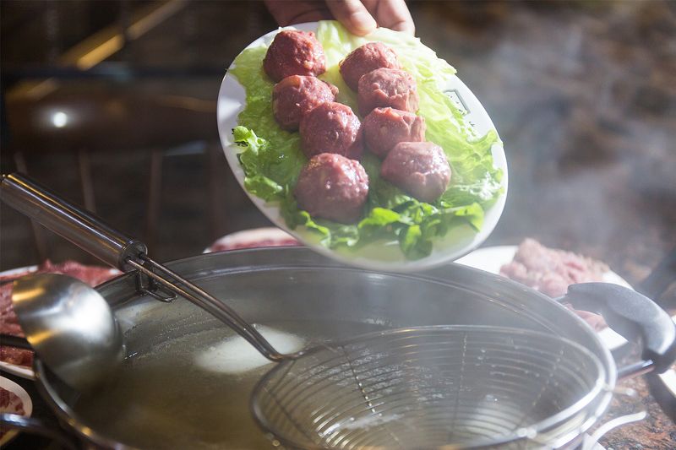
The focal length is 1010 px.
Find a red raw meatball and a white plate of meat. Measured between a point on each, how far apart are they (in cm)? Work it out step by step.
Red raw meatball: at (333, 188), depth ≈ 70.1 cm
White plate of meat: at (382, 203), depth ≈ 72.4 cm
Gap across the image ≈ 3.6 cm
Depth gap = 72.4 − 70.1 = 2.3 cm
Straight-line distance = √(gap across the image² + depth gap²) = √(3.6² + 2.3²) = 4.3 cm
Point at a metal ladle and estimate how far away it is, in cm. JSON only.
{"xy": [68, 328], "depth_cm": 58.7}
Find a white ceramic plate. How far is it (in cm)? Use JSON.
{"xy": [374, 250], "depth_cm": 68.5}
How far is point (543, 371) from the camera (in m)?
0.61
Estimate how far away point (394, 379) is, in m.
0.64
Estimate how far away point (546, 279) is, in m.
0.83
